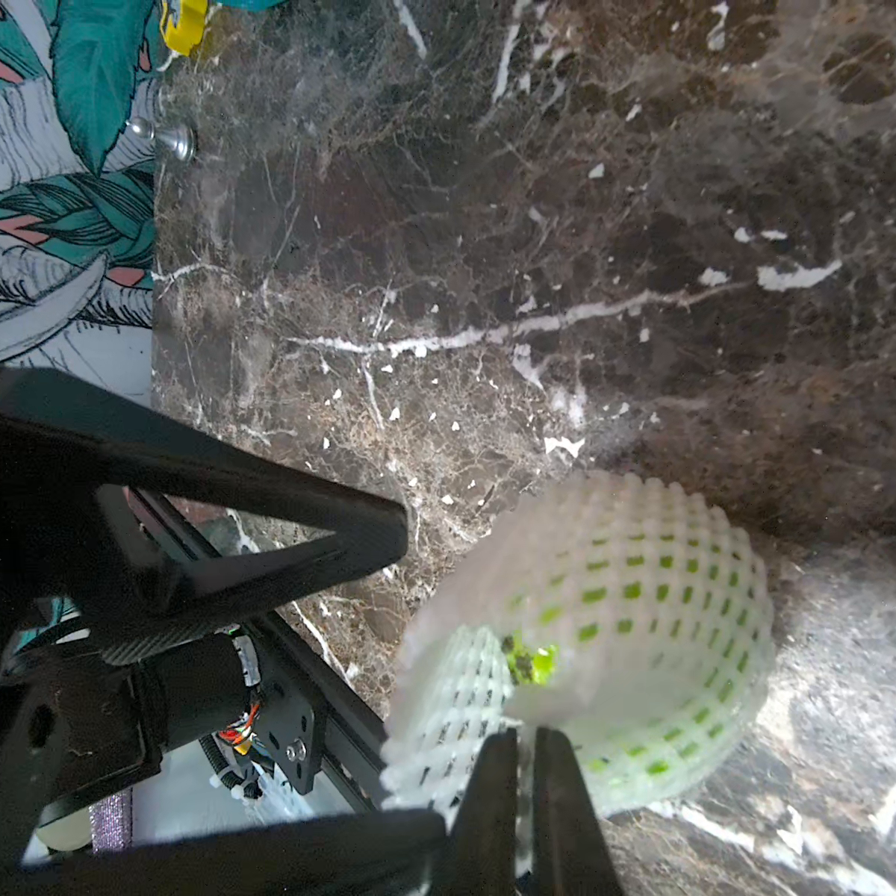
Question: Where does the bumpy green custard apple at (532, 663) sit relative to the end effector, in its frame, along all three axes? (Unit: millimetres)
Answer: 2mm right, 1mm up and 18mm forward in the hand's frame.

